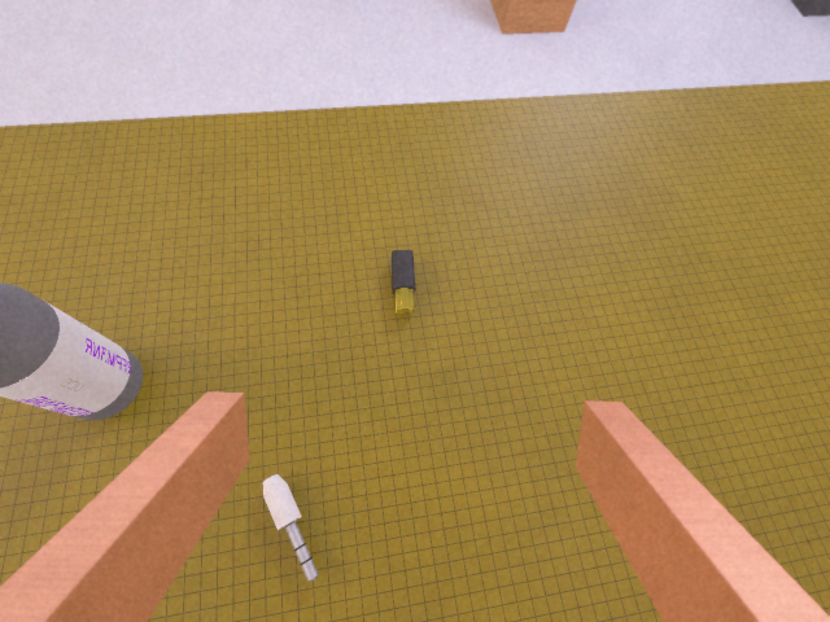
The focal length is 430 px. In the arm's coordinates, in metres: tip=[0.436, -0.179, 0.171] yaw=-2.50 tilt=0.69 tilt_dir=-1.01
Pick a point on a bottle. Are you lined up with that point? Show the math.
Bottle: pixel (61, 360)
Spot straight below the gripper: (395, 469)
Gap right in the image ~ -0.156 m
Gap up in the image ~ 0.038 m
Image right, in the arm's axes = (cos(yaw), sin(yaw)) = (cos(-2.50), sin(-2.50)) = (-0.801, -0.598)
Image up, in the arm's axes = (-sin(yaw), cos(yaw)) = (0.598, -0.801)
Move = gap right * image right + gap up * image up = -0.156 * (-0.801, -0.598) + 0.038 * (0.598, -0.801) = (0.148, 0.063) m
Goal = tip + move = (0.436, -0.179) + (0.148, 0.063) = (0.584, -0.116) m
Length of the move = sqrt(0.148**2 + 0.063**2) = 0.161 m
Lined up (within 0.02 m)? 0.161 >= 0.02, so no
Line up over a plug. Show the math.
Plug: pixel (288, 518)
Spot straight below the gripper: (395, 469)
Gap right in the image ~ -0.055 m
Gap up in the image ~ -0.027 m
Image right, in the arm's axes = (cos(yaw), sin(yaw)) = (cos(-2.50), sin(-2.50)) = (-0.801, -0.598)
Image up, in the arm's axes = (-sin(yaw), cos(yaw)) = (0.598, -0.801)
Move = gap right * image right + gap up * image up = -0.055 * (-0.801, -0.598) + (-0.027) * (0.598, -0.801) = (0.028, 0.055) m
Goal = tip + move = (0.436, -0.179) + (0.028, 0.055) = (0.464, -0.124) m
Length of the move = sqrt(0.028**2 + 0.055**2) = 0.062 m
Lined up already (within 0.02 m)? 0.062 >= 0.02, so no
